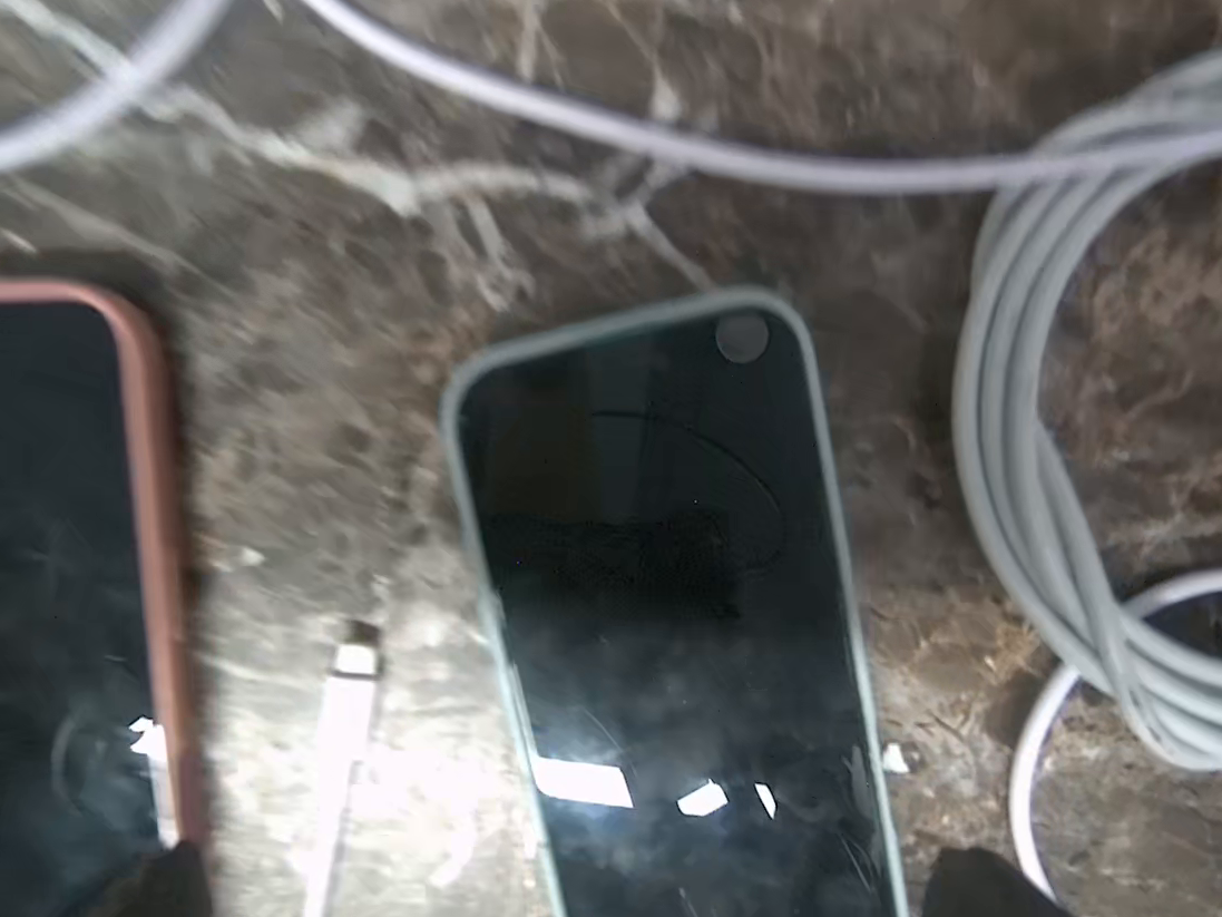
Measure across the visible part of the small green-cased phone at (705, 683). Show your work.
Actual span ≈ 7.4 cm
Edges: (509, 726), (865, 649)
Apparent span = √((865 - 509)² + (726 - 649)²) = 364 px
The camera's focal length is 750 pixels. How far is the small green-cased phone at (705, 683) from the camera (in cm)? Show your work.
Depth = focal length × actual span / apparent span = 750 × 7.4 / 364 = 15.2 cm
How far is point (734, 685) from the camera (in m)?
0.153
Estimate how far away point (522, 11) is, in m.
0.147
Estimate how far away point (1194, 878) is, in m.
0.175
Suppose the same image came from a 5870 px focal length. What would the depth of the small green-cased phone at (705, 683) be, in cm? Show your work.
Depth = focal length × actual span / apparent span = 5870 × 7.4 / 364 = 119.3 cm
